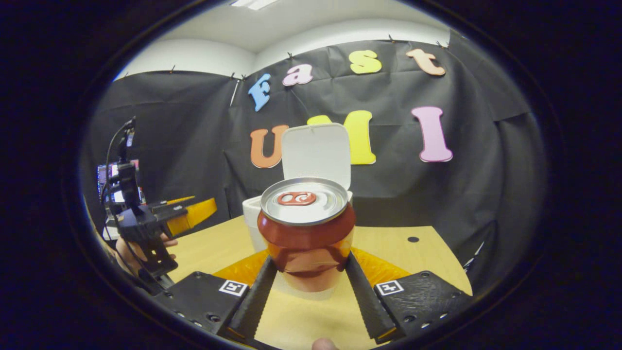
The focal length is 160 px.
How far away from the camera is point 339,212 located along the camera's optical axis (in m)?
0.080

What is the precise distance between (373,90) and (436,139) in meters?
0.421

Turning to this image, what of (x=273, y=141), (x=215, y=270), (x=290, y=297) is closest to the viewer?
(x=290, y=297)

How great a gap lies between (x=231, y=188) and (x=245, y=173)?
21.5 cm

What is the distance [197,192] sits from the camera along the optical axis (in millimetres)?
909

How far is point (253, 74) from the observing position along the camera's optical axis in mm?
1006

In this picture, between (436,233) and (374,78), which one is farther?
(374,78)

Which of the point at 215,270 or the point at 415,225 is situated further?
the point at 415,225

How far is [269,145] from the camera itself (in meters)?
0.940

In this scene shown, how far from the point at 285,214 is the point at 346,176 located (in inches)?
12.05

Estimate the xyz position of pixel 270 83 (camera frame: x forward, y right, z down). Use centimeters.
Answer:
(92.3, -32.6, -83.1)

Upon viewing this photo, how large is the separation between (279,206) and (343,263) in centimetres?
7.6

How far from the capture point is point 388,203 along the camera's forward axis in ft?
2.182

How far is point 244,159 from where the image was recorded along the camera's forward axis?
3.375ft

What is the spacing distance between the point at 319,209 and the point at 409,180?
685 mm

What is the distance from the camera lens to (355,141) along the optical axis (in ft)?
2.338

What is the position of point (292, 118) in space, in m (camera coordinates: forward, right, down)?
(0.860, -0.125, -0.424)

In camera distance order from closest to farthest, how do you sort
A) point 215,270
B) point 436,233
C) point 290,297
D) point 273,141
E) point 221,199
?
1. point 290,297
2. point 215,270
3. point 436,233
4. point 273,141
5. point 221,199

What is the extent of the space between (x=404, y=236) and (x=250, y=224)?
0.627 m

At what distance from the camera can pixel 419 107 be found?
534 mm

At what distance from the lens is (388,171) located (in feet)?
2.149

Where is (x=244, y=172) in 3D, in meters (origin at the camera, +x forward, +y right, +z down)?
(1.034, -0.494, -0.067)

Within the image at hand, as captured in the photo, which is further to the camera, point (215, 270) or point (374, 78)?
point (374, 78)
